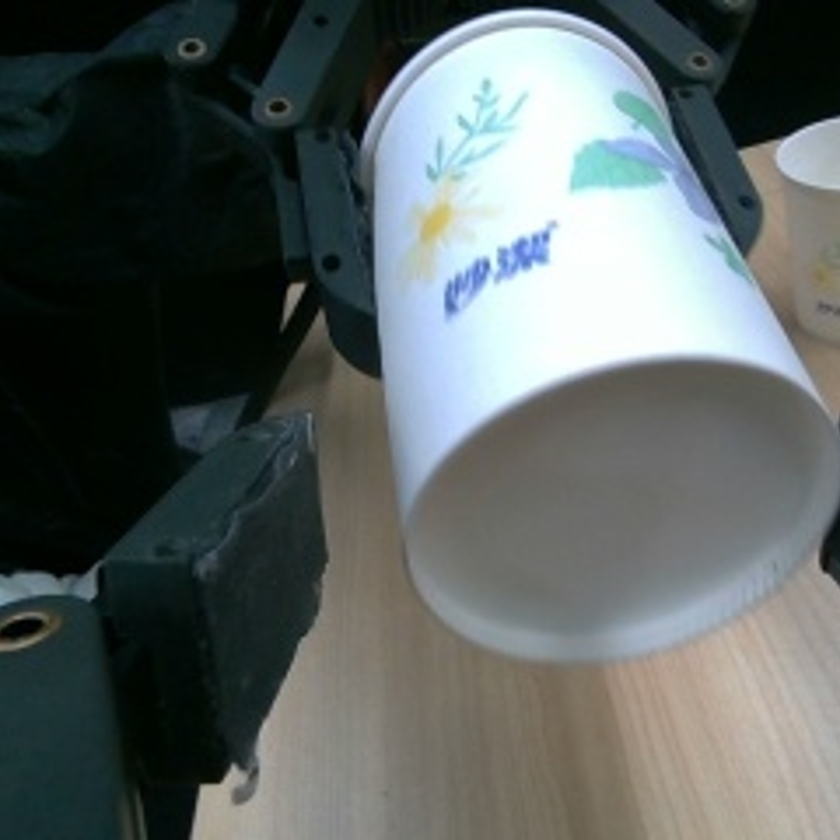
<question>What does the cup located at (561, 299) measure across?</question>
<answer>About 4.6 cm.</answer>
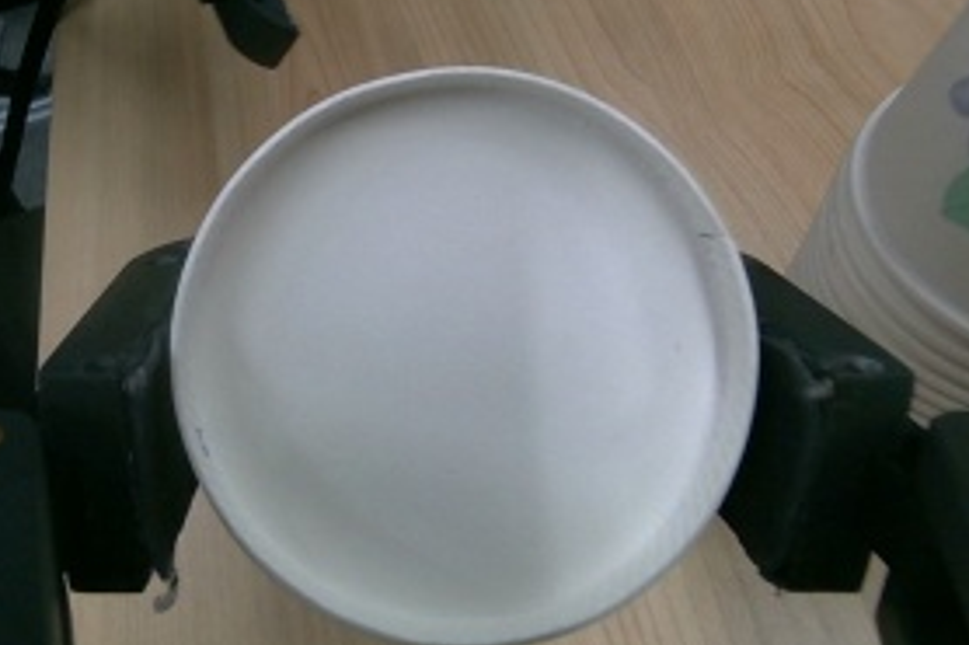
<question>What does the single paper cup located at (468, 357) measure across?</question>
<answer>About 5.5 cm.</answer>
